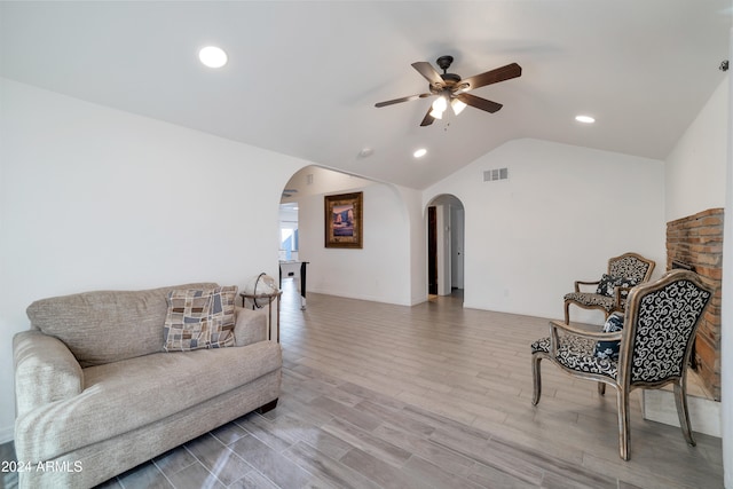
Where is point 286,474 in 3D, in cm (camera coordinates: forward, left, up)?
(177, 45, -130)

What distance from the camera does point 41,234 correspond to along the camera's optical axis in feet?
7.08

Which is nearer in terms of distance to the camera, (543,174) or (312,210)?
(543,174)

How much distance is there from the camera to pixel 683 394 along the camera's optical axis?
2016mm

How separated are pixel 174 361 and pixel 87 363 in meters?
0.54

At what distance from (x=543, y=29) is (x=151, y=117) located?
121 inches

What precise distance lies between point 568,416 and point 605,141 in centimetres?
350

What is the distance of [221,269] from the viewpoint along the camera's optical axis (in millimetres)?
3193

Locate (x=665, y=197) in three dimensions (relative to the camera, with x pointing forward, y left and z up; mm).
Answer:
(4086, -3884, 609)

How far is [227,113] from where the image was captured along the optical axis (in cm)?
286

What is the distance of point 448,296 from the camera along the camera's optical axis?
726cm

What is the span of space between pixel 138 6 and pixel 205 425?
8.40 ft

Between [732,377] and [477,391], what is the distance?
61.6 inches

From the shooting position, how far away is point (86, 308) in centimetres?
213

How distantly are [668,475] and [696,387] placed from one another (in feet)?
2.71

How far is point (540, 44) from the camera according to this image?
7.45ft

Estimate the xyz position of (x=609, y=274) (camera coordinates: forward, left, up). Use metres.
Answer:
(4.37, -3.38, -0.41)

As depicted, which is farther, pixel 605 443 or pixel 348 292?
pixel 348 292

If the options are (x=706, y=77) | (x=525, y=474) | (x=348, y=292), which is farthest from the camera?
(x=348, y=292)

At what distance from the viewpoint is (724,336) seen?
1676mm

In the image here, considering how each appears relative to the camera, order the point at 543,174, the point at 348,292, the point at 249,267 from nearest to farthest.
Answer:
the point at 249,267, the point at 543,174, the point at 348,292

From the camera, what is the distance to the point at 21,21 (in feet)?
5.81

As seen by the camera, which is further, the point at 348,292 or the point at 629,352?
the point at 348,292
